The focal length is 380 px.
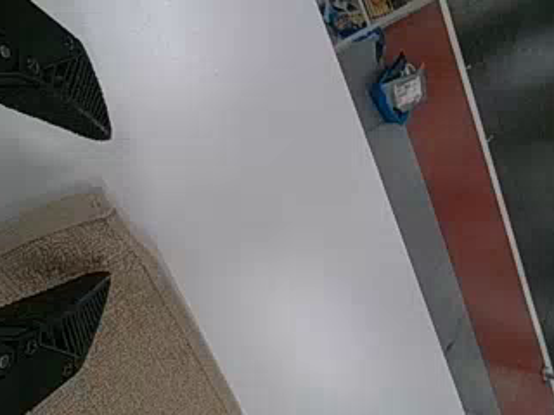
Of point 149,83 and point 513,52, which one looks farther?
point 513,52

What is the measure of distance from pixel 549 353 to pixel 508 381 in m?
0.836

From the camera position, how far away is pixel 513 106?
123.50 inches

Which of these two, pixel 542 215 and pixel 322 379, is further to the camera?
pixel 542 215

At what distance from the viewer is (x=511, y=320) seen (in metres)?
2.659

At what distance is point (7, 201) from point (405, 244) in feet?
6.166

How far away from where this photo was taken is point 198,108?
0.826 feet

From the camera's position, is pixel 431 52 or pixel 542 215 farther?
pixel 542 215

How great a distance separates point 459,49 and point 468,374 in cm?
202.2

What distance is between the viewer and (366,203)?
0.359m

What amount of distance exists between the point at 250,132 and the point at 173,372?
17.2 centimetres

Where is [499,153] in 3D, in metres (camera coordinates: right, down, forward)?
(1.602, -0.396, 2.829)

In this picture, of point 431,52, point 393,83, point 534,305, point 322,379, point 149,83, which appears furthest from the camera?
point 534,305

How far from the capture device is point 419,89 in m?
1.806

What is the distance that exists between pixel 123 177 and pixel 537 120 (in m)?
4.149

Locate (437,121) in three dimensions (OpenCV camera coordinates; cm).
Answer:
(91.7, -49.6, 223.1)

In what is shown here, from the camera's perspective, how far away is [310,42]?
1.072ft

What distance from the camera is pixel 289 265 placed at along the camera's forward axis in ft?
0.966

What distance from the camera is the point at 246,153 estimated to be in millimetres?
276

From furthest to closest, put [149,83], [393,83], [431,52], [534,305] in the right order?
[534,305] → [431,52] → [393,83] → [149,83]

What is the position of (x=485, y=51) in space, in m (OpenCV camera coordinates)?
(1.527, -1.156, 2.860)

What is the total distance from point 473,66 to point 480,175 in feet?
2.525

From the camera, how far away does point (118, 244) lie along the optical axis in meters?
0.211
